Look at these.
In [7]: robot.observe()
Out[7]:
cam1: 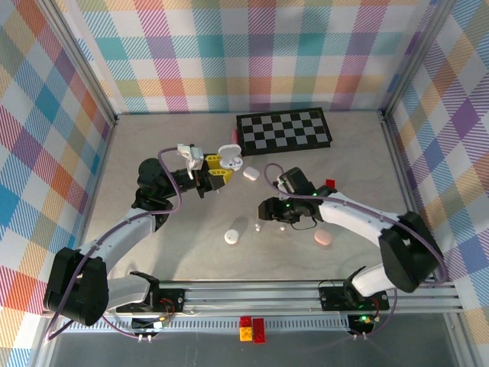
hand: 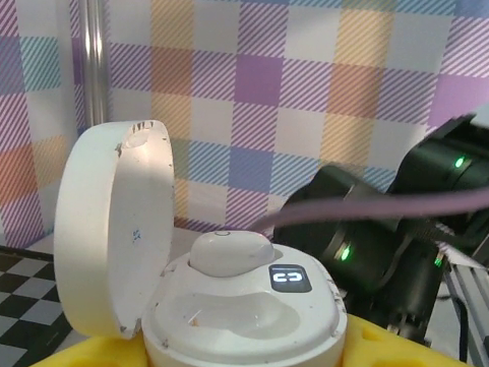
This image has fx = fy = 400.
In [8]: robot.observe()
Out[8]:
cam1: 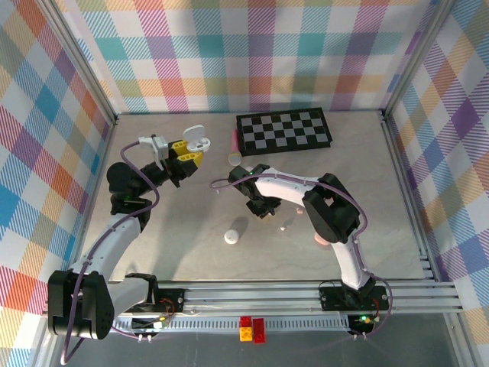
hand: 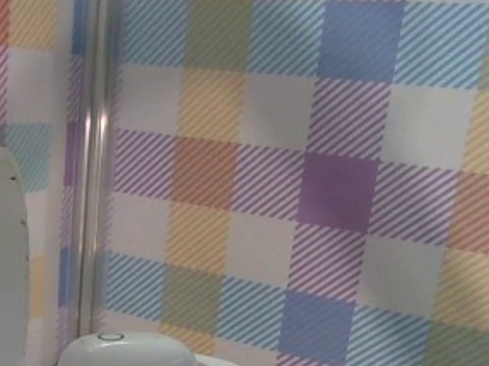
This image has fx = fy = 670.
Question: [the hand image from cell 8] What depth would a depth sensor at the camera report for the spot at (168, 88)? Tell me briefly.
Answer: Roughly 90.8 centimetres.

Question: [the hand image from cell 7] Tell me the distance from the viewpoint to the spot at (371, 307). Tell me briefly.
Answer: It's 26.5 centimetres away.

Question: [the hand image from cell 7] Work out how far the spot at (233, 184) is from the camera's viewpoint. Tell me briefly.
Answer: About 82.8 centimetres.

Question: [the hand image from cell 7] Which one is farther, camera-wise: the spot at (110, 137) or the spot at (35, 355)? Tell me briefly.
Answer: Looks like the spot at (35, 355).

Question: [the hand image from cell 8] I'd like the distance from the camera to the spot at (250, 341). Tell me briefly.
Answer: The spot at (250, 341) sits about 89.9 centimetres away.

